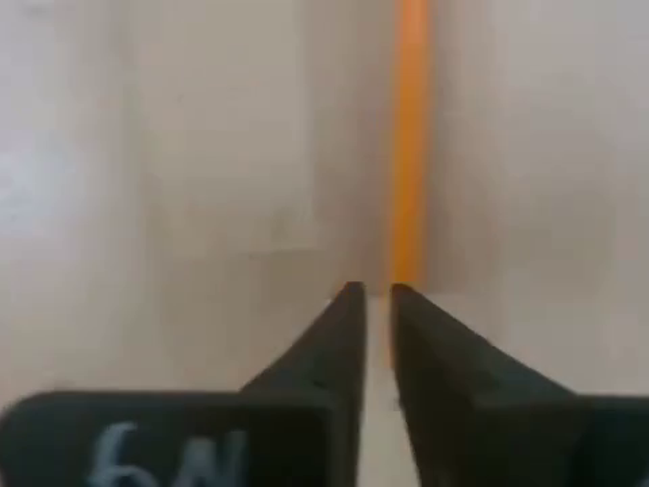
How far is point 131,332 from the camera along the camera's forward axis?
0.137 metres

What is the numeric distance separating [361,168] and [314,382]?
66 millimetres

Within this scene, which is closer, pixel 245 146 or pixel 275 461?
pixel 275 461

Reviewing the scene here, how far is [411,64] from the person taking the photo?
10.6 centimetres

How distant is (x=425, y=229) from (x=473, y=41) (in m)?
0.047

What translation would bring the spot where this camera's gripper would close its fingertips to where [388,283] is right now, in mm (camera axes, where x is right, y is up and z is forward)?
(5, 8, 12)

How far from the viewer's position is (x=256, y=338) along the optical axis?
13.1cm

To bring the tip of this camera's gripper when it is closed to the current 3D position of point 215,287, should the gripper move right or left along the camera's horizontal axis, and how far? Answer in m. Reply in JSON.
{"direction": "left", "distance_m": 0.045}

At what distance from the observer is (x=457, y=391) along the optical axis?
0.063 metres

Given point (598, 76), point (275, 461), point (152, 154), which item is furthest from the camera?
point (152, 154)

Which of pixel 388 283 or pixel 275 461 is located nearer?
pixel 275 461

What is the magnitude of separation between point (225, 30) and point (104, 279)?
0.080 metres

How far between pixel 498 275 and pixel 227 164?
0.079 m

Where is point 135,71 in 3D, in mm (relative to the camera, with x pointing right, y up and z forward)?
(-50, 46, 117)

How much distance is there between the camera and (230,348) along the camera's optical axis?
0.436 ft

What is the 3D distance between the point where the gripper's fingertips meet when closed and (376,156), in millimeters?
41

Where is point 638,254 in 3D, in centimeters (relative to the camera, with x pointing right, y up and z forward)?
(8.1, -0.3, 11.0)

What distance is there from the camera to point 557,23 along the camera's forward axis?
10.0 cm

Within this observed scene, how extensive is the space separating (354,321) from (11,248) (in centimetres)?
11.3

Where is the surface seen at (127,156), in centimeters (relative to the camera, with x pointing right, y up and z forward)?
(-5.5, 2.4, 12.3)

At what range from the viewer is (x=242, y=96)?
11.4 centimetres

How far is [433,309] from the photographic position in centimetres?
9.1

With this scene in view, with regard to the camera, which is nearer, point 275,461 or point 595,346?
point 275,461

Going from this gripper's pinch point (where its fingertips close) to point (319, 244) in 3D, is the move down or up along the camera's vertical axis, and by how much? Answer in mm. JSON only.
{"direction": "up", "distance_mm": 18}

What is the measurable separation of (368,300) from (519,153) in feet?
0.181

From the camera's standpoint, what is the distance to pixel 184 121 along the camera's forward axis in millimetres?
118

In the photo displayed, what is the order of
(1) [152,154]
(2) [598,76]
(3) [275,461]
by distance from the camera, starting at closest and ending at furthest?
1. (3) [275,461]
2. (2) [598,76]
3. (1) [152,154]
